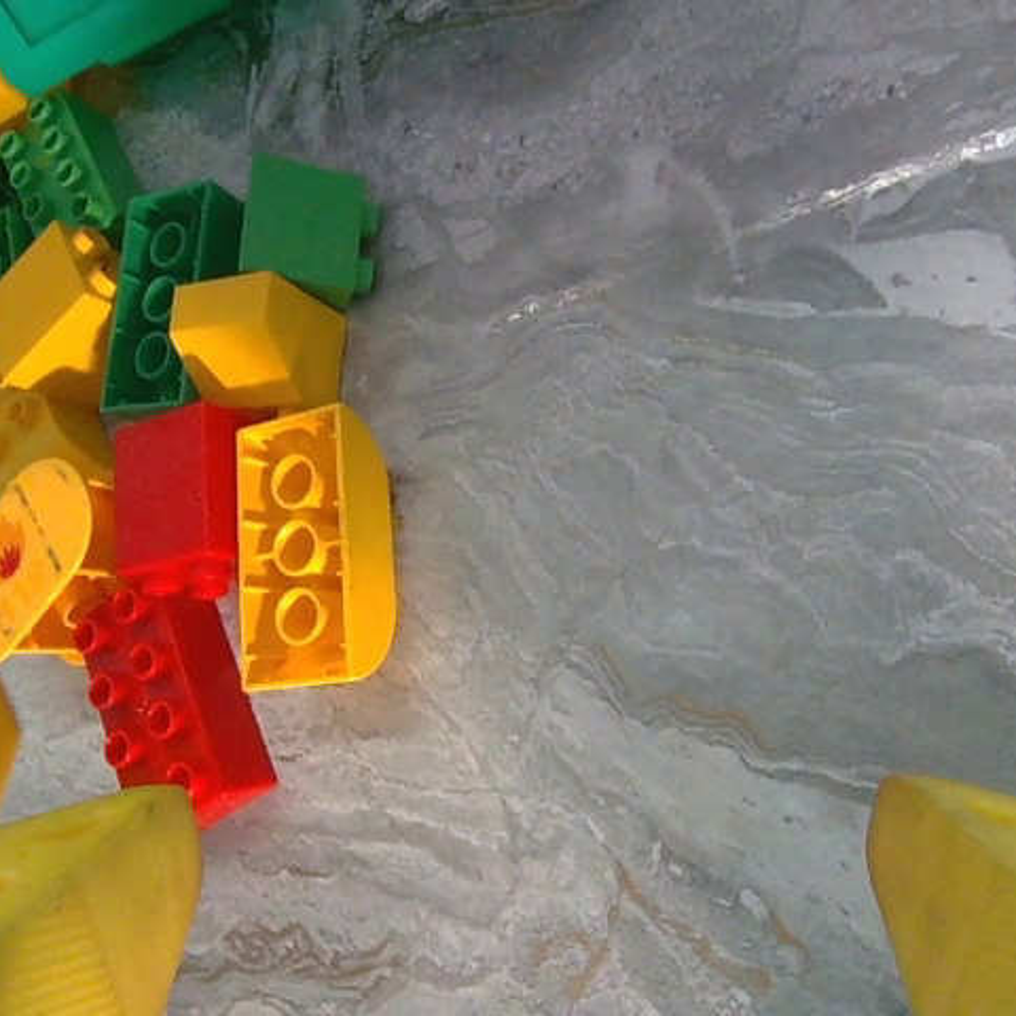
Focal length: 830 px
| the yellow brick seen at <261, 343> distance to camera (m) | 0.201 |
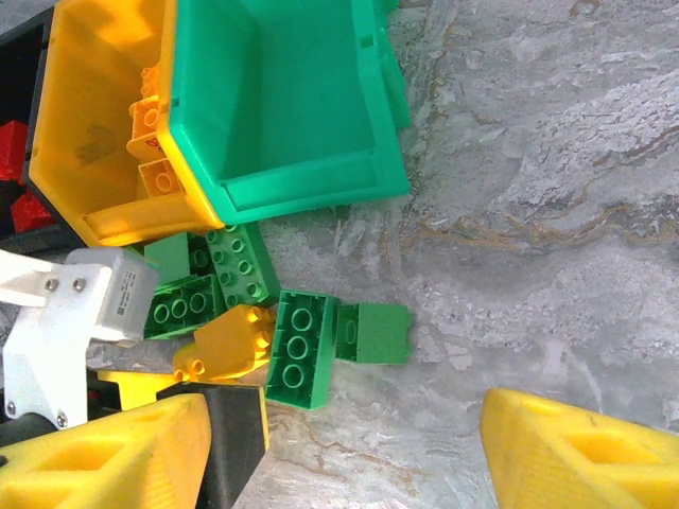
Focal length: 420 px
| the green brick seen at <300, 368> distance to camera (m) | 0.233 |
